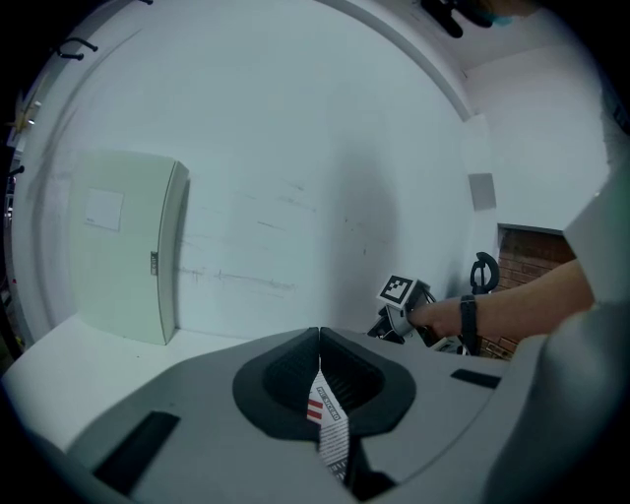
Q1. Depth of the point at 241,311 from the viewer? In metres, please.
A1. 0.288

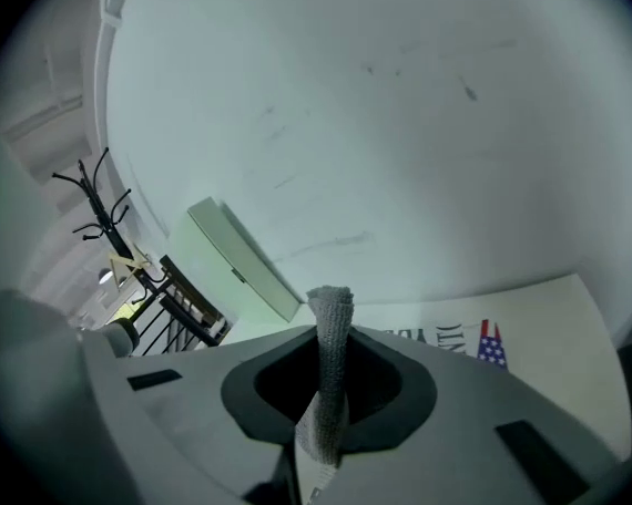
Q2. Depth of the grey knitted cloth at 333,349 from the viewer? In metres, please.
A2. 0.087

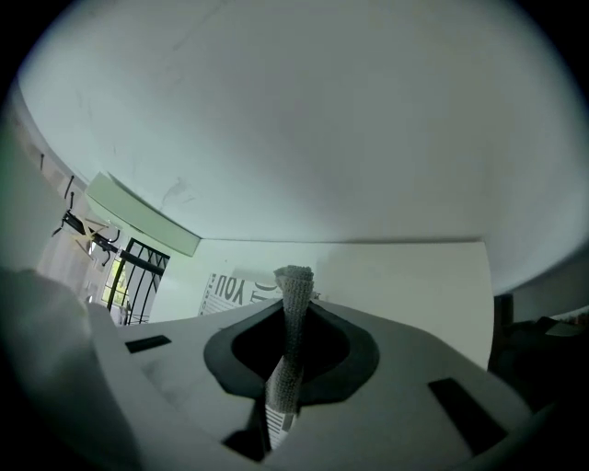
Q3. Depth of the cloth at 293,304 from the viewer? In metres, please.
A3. 0.091

